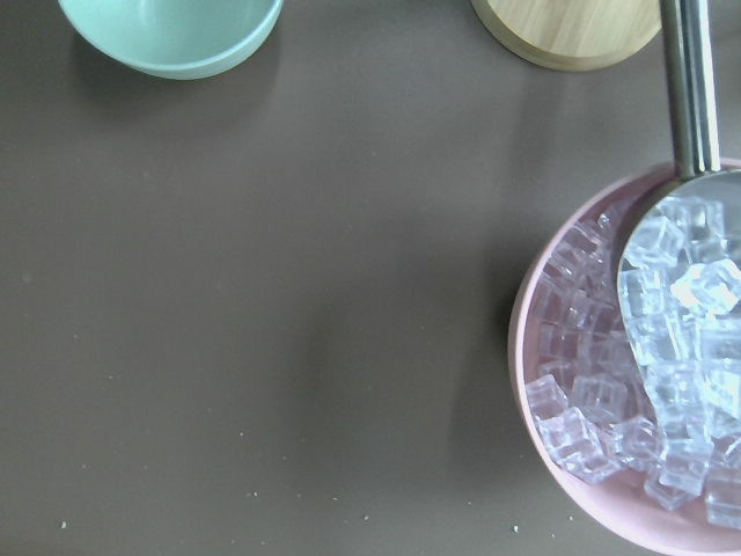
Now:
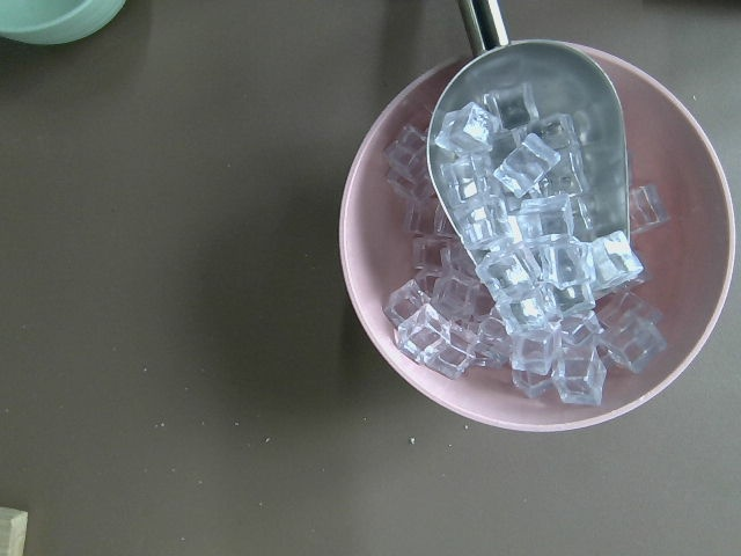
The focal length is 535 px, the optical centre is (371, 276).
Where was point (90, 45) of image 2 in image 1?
[210, 79]
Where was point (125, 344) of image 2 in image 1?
[222, 405]
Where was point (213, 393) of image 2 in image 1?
[313, 464]
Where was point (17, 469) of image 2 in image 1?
[91, 531]
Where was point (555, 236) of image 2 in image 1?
[729, 361]
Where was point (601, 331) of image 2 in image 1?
out of view
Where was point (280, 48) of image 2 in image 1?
[413, 107]
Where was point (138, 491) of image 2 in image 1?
out of view
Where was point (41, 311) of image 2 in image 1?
[131, 361]
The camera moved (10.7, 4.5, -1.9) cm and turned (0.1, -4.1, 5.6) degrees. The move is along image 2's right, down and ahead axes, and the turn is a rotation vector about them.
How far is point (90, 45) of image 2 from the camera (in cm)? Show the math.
Match in image 1: (210, 79)
Lens distortion: small
Corrected for the turn = (210, 79) rotated by (-0.1, 4.1, -5.6) degrees = (233, 98)
Shift in x = 233 − 90 = 143 px
Pixels from centre = 233 − 371 = -138 px
Depth = (focal length × move right − pixels from centre × move ahead) / shift = (535 × 10.7 − (-138) × (-1.9)) / 143 = (5724.5 − 262.2) / 143 = 5462.3 / 143 = 38.2 cm
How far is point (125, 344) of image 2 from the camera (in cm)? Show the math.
Match in image 1: (222, 405)
Lens distortion: small
Corrected for the turn = (222, 405) rotated by (-0.1, 4.1, -5.6) degrees = (275, 416)
Shift in x = 275 − 125 = 150 px
Pixels from centre = 275 − 371 = -96 px
Depth = (focal length × move right − pixels from centre × move ahead) / shift = (535 × 10.7 − (-96) × (-1.9)) / 150 = (5724.5 − 182.4) / 150 = 5542.1 / 150 = 36.9 cm
